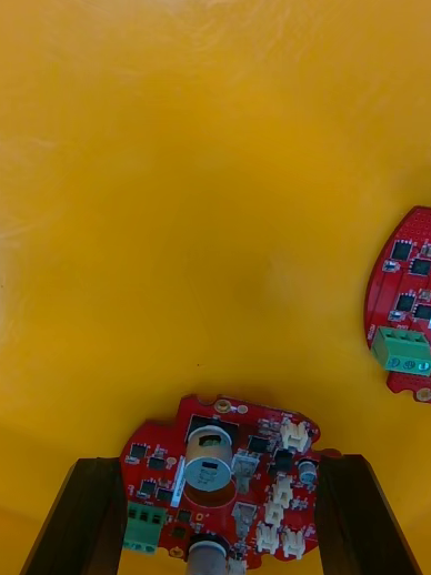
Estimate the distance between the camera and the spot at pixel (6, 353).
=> 5.8 inches
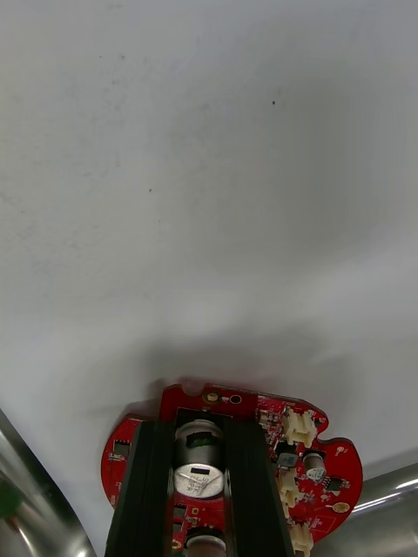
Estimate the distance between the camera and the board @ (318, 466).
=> 4.2 inches
